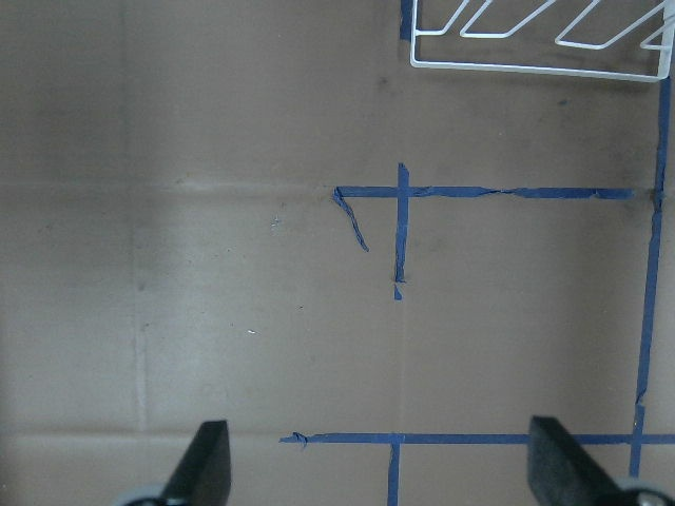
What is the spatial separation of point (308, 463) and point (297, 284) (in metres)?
0.181

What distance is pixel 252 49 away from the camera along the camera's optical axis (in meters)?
0.437

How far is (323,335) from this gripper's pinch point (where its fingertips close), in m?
0.311

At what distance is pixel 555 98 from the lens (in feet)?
1.456

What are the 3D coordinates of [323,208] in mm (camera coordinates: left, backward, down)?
(19, -454, -39)

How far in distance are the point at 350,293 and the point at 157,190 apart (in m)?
0.204

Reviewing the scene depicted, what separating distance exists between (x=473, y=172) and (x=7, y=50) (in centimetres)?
43.6

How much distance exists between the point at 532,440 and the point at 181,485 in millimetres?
98

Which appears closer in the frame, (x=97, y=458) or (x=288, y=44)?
(x=288, y=44)

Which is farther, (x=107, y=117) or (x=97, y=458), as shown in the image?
(x=97, y=458)

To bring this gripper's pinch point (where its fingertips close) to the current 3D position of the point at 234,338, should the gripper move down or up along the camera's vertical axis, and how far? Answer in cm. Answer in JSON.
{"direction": "down", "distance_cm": 2.5}

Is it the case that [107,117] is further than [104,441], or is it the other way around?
[104,441]

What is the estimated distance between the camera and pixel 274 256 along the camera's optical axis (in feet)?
1.507

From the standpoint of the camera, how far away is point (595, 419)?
0.480 meters

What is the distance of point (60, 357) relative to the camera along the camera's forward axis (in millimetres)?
470

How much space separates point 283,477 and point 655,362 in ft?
1.255

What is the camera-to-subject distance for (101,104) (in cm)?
44.2

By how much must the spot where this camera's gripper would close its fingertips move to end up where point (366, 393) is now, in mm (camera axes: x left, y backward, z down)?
(-12, -316, 80)

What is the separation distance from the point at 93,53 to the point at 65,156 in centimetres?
9.6

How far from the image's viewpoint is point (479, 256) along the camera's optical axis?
46.0cm

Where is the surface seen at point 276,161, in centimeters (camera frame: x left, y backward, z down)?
(6.1, -44.9, -8.1)

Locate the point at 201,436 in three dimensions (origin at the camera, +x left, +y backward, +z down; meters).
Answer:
(0.039, -0.133, 0.051)

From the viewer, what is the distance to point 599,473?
11.2 cm

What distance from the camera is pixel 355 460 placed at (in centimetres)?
48.3

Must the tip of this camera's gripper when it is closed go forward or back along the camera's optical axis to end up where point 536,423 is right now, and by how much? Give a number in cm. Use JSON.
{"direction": "back", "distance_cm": 1.8}
